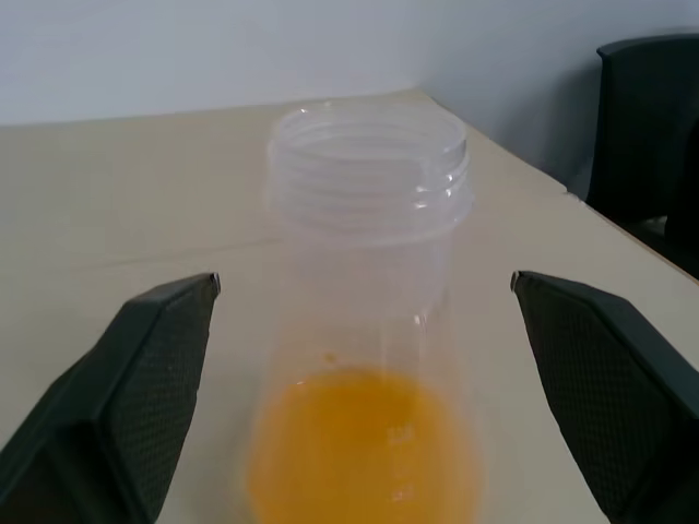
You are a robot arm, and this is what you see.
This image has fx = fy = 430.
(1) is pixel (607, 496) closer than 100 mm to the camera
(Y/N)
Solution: Y
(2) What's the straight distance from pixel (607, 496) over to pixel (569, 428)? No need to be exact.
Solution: about 12 mm
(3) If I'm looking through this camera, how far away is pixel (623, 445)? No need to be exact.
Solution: about 64 mm
